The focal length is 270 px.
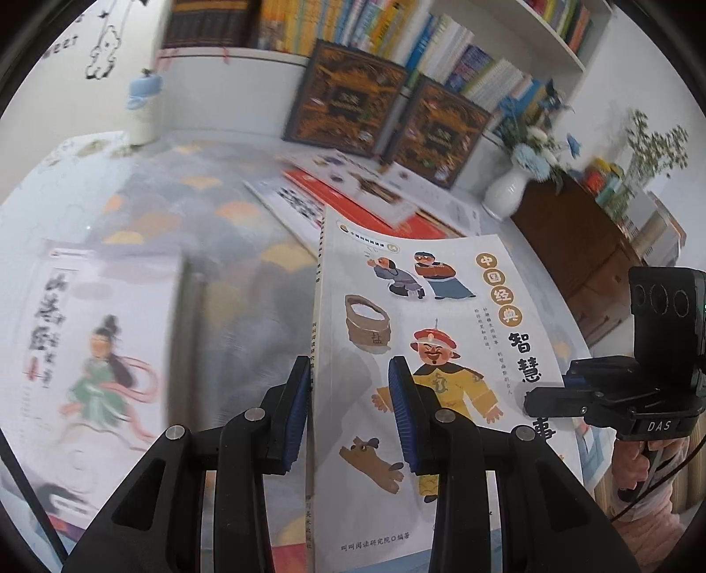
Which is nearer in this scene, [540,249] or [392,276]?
[392,276]

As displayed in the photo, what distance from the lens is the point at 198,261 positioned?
0.762 feet

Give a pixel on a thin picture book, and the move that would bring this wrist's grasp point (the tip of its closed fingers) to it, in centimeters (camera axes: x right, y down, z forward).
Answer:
(445, 304), offset (6.4, -2.8, 4.2)

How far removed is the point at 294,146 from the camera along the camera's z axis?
480 mm

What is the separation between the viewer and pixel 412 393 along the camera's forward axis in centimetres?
8.9

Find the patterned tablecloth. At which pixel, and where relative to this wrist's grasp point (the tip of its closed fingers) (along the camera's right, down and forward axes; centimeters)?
(212, 212), offset (-16.2, -13.1, 14.7)

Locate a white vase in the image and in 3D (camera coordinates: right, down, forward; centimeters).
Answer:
(507,194), at (40.0, -25.5, 57.1)

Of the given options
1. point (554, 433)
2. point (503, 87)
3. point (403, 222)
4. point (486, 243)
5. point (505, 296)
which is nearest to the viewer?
point (554, 433)

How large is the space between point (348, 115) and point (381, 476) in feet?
1.881

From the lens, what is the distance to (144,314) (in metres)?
0.145

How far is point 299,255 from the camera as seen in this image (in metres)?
0.281

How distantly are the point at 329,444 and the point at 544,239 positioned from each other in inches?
29.94

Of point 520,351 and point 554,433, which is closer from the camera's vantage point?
point 554,433

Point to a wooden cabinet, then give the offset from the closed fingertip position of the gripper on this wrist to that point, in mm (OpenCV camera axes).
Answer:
(573, 247), offset (565, -154, 373)

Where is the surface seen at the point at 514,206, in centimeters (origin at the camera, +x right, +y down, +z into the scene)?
(42.6, -23.0, 58.4)

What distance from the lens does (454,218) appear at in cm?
46.8

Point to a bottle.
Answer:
(143,110)

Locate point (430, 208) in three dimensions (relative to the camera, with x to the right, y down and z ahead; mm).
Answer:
(144, -155, 454)

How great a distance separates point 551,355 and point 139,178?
1.635ft

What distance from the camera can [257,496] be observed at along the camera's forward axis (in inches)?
1.89

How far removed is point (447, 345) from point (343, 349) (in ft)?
0.220

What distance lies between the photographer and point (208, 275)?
0.228 meters
